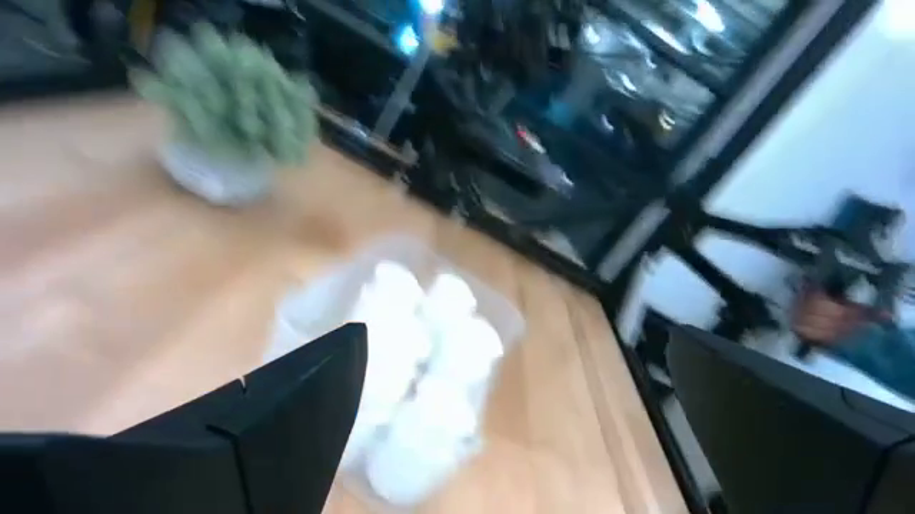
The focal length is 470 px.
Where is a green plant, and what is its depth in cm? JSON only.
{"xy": [239, 104], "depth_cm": 38.2}
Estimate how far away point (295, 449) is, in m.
0.075
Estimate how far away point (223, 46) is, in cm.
39.0
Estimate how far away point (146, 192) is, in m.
0.394
